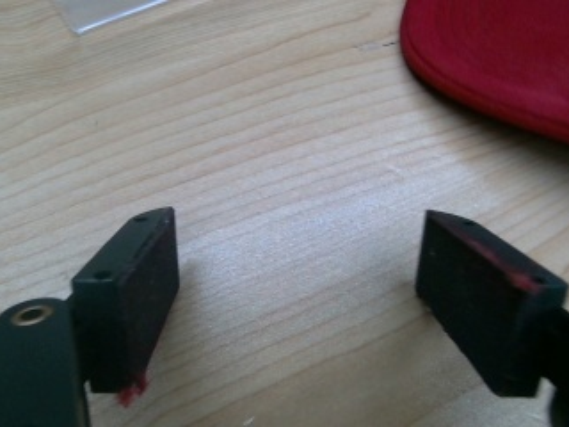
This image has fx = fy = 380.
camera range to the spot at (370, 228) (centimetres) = 11.6
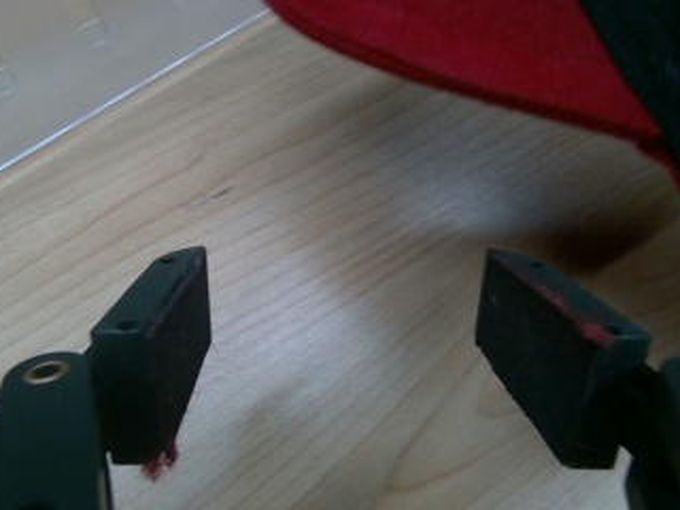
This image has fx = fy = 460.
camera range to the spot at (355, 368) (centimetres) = 12.8
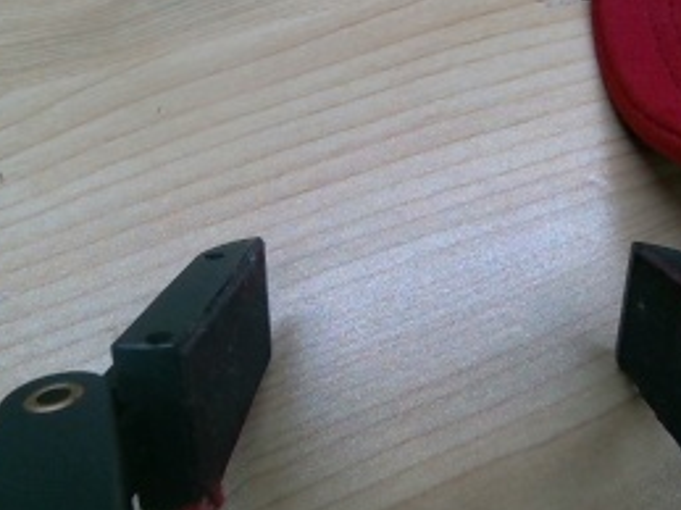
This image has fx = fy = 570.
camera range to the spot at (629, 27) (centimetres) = 13.5
